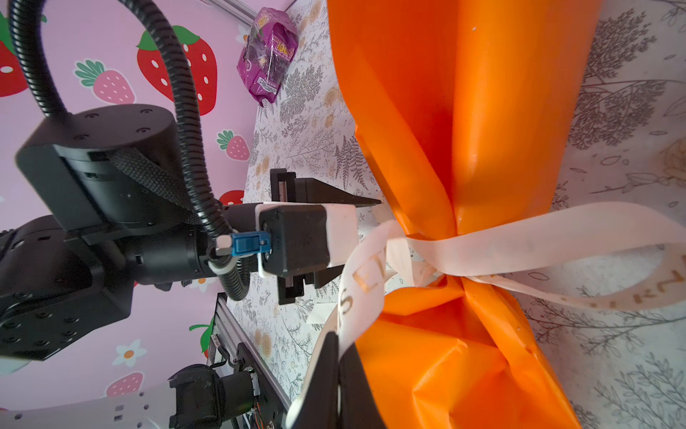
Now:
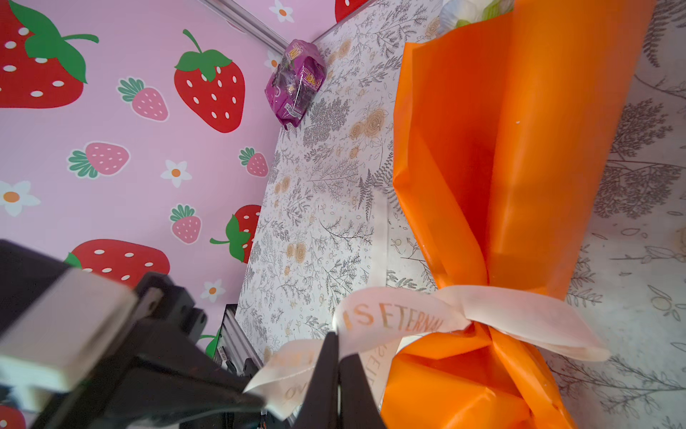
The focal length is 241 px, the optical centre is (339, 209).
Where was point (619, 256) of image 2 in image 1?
[598, 188]
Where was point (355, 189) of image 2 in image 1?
[332, 158]
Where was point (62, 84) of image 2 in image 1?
[11, 70]
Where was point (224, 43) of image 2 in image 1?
[190, 18]
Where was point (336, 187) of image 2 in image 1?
[314, 160]
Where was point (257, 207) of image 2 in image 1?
[241, 192]
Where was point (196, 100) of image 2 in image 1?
[164, 81]
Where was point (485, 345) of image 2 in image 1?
[457, 296]
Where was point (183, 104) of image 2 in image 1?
[150, 87]
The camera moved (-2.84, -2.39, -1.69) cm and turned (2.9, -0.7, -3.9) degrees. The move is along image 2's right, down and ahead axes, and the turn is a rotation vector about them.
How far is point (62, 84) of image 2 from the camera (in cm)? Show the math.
Match in image 1: (11, 70)
Lens distortion: small, but non-square pixels can throw off triangulation
Depth ≈ 46.7 cm
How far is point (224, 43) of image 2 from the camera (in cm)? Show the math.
Match in image 1: (190, 18)
Lens distortion: small, but non-square pixels can throw off triangulation
Depth ≈ 63.2 cm
